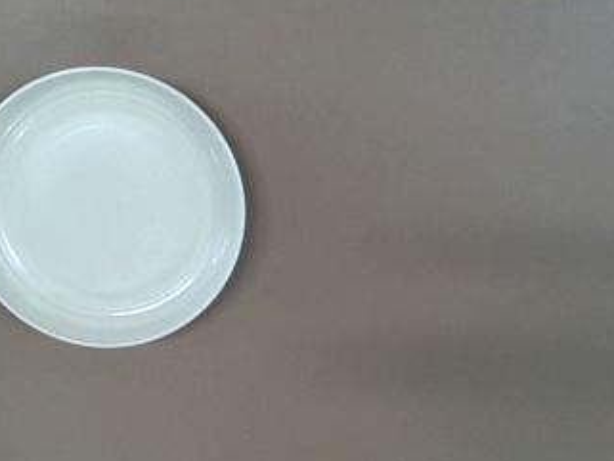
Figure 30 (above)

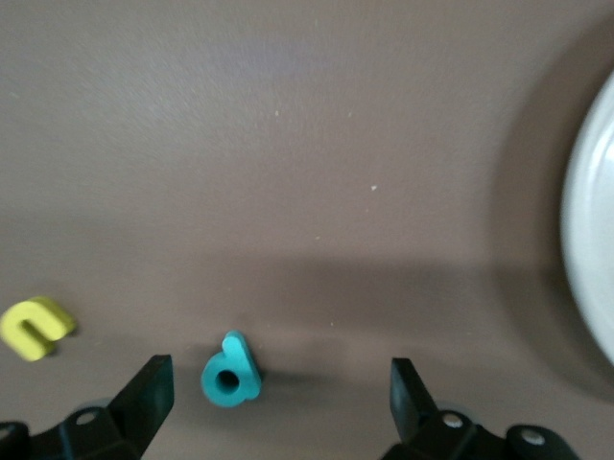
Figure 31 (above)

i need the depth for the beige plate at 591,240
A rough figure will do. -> 0.15 meters
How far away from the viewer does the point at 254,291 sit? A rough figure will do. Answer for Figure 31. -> 0.17 meters
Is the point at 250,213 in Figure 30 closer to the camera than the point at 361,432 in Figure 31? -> No
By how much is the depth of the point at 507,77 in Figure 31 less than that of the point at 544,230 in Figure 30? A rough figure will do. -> 0.40 meters
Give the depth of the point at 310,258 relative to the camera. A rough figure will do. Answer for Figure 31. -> 0.17 meters
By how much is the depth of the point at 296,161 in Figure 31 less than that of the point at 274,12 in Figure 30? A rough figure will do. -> 0.34 meters
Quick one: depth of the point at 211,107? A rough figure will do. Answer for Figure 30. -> 0.52 meters
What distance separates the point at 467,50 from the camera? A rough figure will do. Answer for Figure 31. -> 0.16 meters
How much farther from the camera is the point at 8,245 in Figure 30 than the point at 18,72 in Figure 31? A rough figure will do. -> 0.36 meters
